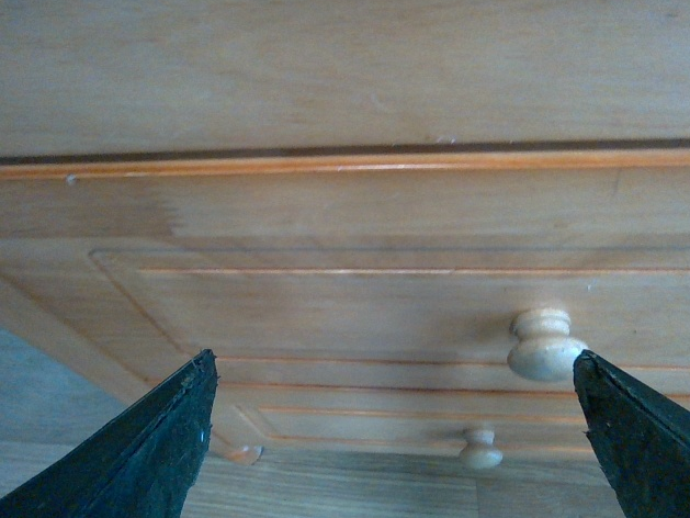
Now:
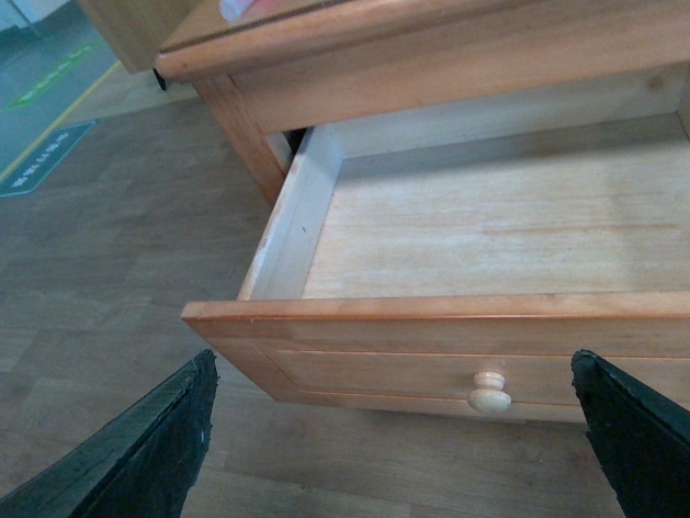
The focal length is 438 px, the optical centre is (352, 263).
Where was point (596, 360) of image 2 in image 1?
on the gripper
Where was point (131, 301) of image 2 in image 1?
out of view
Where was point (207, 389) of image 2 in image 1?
on the gripper
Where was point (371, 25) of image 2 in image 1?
out of view
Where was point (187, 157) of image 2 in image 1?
out of view
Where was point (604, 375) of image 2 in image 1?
on the gripper
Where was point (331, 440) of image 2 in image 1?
out of view
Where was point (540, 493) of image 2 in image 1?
out of view
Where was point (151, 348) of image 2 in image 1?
out of view
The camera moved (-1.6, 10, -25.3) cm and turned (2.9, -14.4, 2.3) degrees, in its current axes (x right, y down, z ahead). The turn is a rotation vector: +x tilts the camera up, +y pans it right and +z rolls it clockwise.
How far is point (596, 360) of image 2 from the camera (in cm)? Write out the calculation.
Match in image 1: it moves with the camera, so can't triangulate
Estimated depth ≈ 9.3 cm
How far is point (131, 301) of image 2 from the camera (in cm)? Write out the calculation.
Match in image 1: out of view, so can't triangulate
Estimated depth ≈ 96.1 cm
